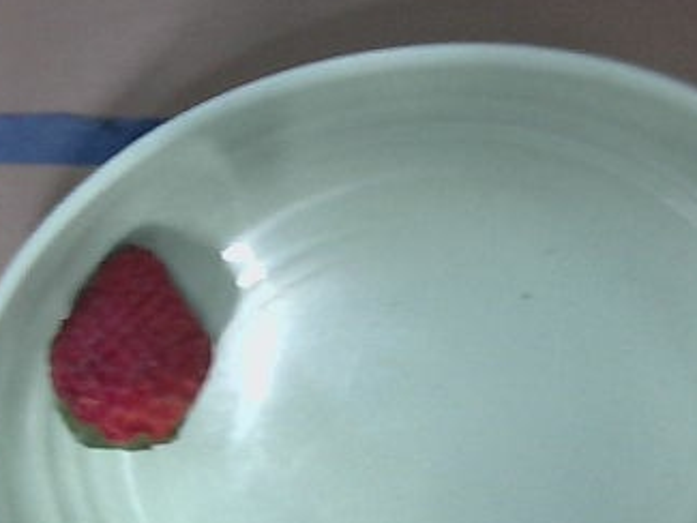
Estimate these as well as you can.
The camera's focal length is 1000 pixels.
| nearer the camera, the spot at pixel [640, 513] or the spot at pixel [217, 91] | the spot at pixel [217, 91] |
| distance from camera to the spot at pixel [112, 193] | 6.9 inches |
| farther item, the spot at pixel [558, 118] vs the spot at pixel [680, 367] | the spot at pixel [680, 367] |
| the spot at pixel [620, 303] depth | 7.8 inches |
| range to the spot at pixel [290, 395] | 8.4 inches |
